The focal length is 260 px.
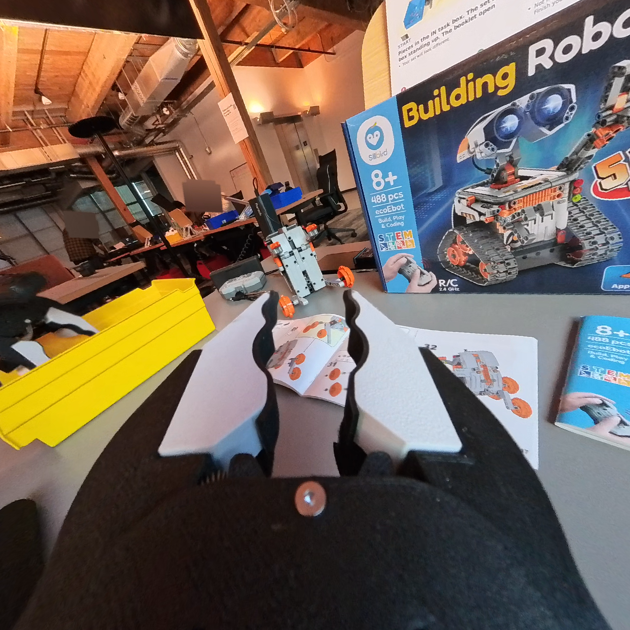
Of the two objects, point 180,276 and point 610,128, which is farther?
point 180,276

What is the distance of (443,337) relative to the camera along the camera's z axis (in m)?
0.28

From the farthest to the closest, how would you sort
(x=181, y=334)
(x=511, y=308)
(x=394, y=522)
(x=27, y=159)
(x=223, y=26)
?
(x=27, y=159)
(x=223, y=26)
(x=181, y=334)
(x=511, y=308)
(x=394, y=522)

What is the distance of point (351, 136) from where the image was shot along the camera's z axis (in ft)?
0.98

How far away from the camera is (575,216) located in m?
0.23

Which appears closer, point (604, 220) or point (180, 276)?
point (604, 220)

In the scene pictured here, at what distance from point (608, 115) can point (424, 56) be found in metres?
0.24

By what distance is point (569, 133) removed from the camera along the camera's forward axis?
0.671ft

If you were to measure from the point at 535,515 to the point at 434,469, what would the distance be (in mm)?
18

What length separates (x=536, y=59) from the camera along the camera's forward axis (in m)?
0.19

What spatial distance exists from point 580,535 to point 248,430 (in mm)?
176

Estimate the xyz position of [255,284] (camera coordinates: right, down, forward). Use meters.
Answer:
(-0.133, -0.068, 0.587)

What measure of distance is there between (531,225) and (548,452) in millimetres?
201

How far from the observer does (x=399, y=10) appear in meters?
0.33

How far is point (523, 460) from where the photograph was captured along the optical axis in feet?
0.20

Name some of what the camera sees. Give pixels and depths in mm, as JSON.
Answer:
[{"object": "bin", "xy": [102, 375], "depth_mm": 370}, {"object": "open instruction booklet", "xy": [477, 371], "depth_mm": 225}, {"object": "small blue booklet", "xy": [596, 375], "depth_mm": 185}, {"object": "large blue toy box", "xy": [494, 191], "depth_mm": 252}]

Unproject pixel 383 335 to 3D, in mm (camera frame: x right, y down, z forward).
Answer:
(26, 8, 99)

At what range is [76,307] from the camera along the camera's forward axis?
1318 millimetres
